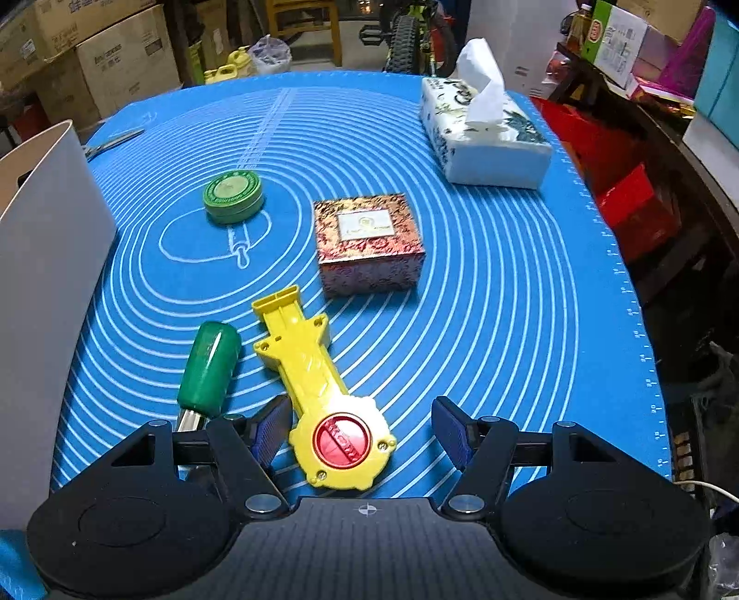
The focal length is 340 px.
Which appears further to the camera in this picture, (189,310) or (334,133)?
(334,133)

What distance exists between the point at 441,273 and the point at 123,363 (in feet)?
0.735

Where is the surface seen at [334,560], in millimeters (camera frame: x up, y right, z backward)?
(-36, -5, -44)

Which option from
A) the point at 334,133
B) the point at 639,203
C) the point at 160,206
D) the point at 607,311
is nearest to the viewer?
the point at 607,311

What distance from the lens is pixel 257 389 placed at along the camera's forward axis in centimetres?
18.4

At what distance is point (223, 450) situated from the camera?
76 millimetres

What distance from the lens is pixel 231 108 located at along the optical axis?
353 millimetres

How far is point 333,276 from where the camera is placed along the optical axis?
19.1cm

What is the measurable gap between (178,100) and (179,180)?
256mm

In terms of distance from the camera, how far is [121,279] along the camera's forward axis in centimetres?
22.2

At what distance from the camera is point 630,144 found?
603 millimetres

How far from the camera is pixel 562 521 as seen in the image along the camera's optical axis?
0.046 meters

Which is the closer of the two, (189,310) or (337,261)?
(337,261)

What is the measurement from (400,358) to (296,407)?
6.6 centimetres

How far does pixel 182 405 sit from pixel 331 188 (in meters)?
0.198

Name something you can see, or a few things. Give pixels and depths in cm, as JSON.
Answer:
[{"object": "green tin", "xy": [234, 195], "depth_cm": 23.6}, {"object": "patterned box", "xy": [370, 243], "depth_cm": 18.7}, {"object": "yellow toy", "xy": [319, 388], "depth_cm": 15.9}, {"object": "tissue box", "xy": [481, 139], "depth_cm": 23.1}]

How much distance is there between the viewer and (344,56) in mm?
1563

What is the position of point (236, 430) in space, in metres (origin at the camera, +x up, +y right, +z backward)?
(-0.031, -0.038, -0.092)
